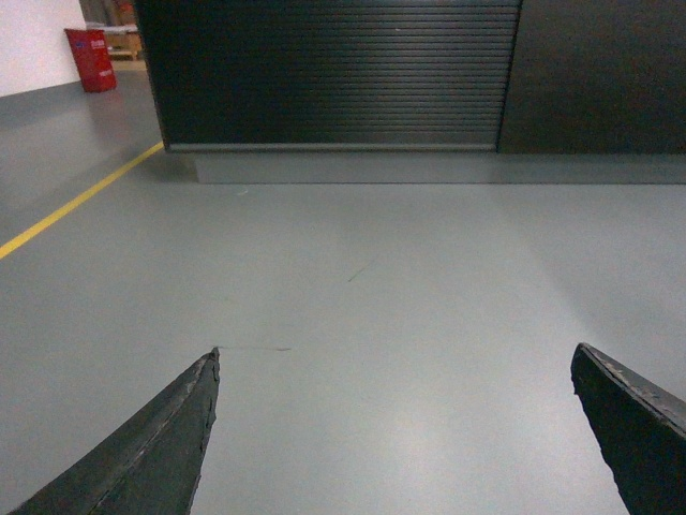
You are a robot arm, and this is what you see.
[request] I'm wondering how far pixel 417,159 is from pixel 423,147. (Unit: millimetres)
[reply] 81 millimetres
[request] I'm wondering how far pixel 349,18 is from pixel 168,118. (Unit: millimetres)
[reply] 780 millimetres
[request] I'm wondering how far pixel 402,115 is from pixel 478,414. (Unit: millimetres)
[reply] 1172 millimetres
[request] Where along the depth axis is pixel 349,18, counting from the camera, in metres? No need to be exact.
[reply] 1.47 metres
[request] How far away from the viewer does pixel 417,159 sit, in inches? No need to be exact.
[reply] 69 inches
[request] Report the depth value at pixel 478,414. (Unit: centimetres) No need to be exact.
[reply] 81 centimetres
